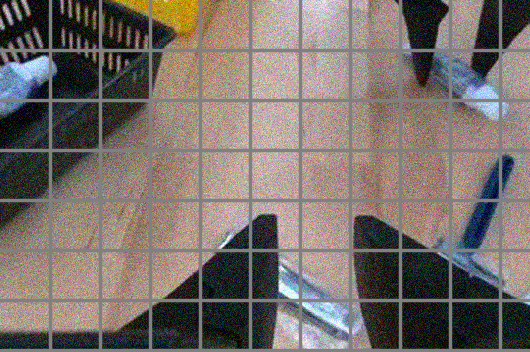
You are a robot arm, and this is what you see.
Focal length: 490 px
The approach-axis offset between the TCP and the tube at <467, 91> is 258 millimeters.
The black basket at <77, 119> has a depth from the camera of 247 millimeters.
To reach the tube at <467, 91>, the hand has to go right.
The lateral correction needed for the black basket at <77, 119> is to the left.
